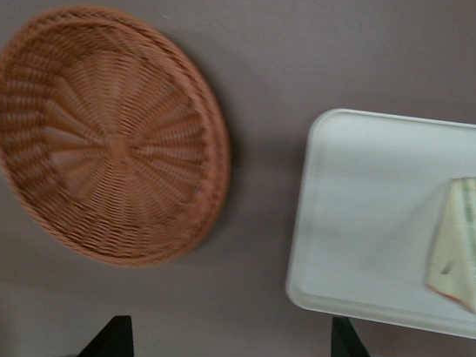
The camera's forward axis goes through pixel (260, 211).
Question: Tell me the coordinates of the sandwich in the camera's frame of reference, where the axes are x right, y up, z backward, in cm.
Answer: (21.8, -3.5, -33.9)

